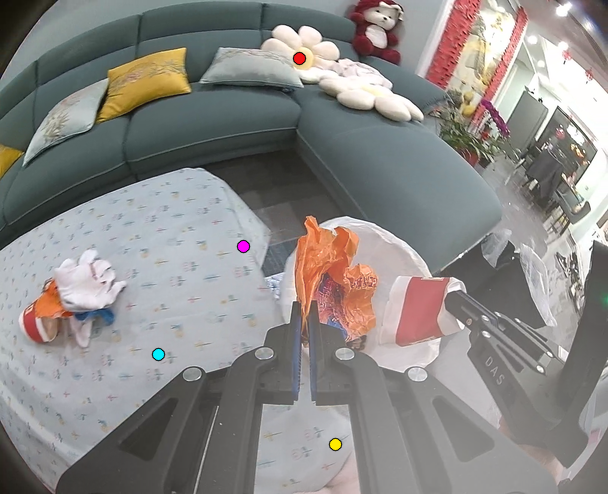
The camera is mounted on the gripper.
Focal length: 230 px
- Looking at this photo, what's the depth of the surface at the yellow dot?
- ~0.207 m
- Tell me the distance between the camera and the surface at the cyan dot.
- ~0.230 m
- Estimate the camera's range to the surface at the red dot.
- ~1.039 m
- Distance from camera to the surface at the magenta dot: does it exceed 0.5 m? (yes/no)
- no
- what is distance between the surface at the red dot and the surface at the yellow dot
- ~1.580 m
